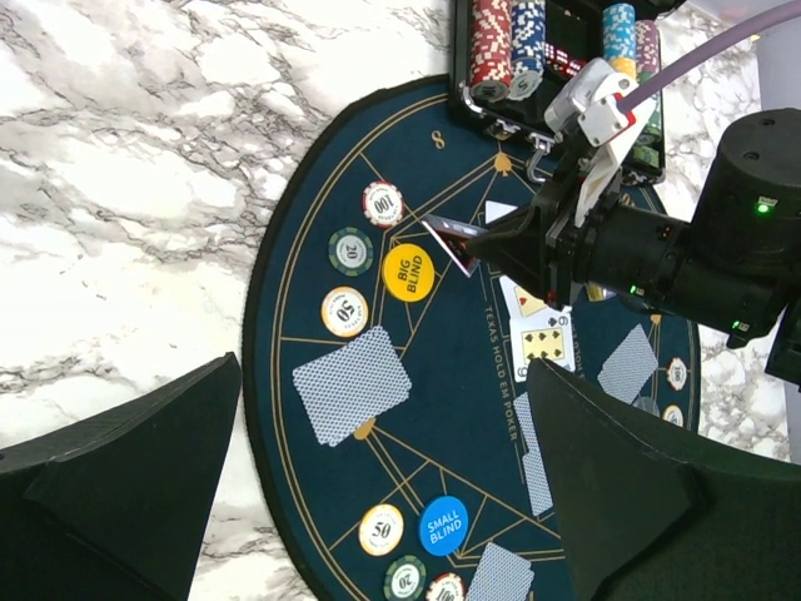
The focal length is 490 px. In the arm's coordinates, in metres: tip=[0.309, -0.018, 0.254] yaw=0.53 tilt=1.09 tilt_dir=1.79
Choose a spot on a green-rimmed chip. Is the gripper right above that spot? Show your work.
Green-rimmed chip: at (348, 244)
Spot straight below the gripper: (228, 370)
Offset right in the image ≈ 0.088 m
Offset up in the image ≈ 0.101 m
Image right, in the arm's axes = (cos(yaw), sin(yaw)) = (cos(0.53), sin(0.53)) = (0.863, 0.506)
Image up, in the arm's axes = (-sin(yaw), cos(yaw)) = (-0.506, 0.863)
Move = offset right · image right + offset up · image up = 0.088 · (0.863, 0.506) + 0.101 · (-0.506, 0.863) = (0.025, 0.132) m
Target = tip + move = (0.309, -0.018) + (0.025, 0.132) = (0.334, 0.114) m
Distance to move = √(0.025² + 0.132²) = 0.134 m
Lined up (within 0.02 m)? 0.134 ≥ 0.02, so no
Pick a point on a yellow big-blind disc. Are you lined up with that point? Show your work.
Yellow big-blind disc: at (407, 269)
Spot straight below the gripper: (228, 370)
Offset right in the image ≈ 0.143 m
Offset up in the image ≈ 0.086 m
Image right, in the arm's axes = (cos(yaw), sin(yaw)) = (cos(0.53), sin(0.53)) = (0.863, 0.506)
Image up, in the arm's axes = (-sin(yaw), cos(yaw)) = (-0.506, 0.863)
Move = offset right · image right + offset up · image up = 0.143 · (0.863, 0.506) + 0.086 · (-0.506, 0.863) = (0.080, 0.147) m
Target = tip + move = (0.309, -0.018) + (0.080, 0.147) = (0.389, 0.129) m
Distance to move = √(0.080² + 0.147²) = 0.167 m
Lined up (within 0.02 m)? 0.167 ≥ 0.02, so no
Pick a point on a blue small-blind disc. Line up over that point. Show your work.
Blue small-blind disc: at (443, 520)
Spot straight below the gripper: (228, 370)
Offset right in the image ≈ 0.185 m
Offset up in the image ≈ -0.130 m
Image right, in the arm's axes = (cos(yaw), sin(yaw)) = (cos(0.53), sin(0.53)) = (0.863, 0.506)
Image up, in the arm's axes = (-sin(yaw), cos(yaw)) = (-0.506, 0.863)
Move = offset right · image right + offset up · image up = 0.185 · (0.863, 0.506) + (-0.130) · (-0.506, 0.863) = (0.225, -0.019) m
Target = tip + move = (0.309, -0.018) + (0.225, -0.019) = (0.534, -0.037) m
Distance to move = √(0.225² + (-0.019)²) = 0.226 m
Lined up to begin with (within 0.02 m)? 0.226 ≥ 0.02, so no
